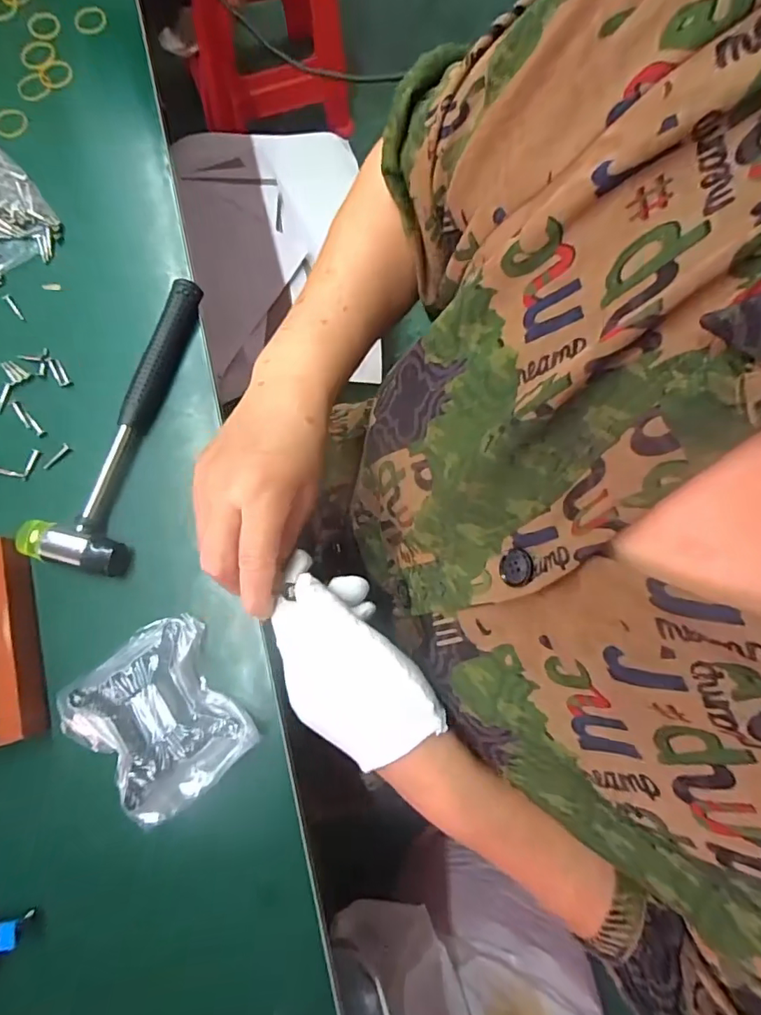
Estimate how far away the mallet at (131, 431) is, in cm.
38.1
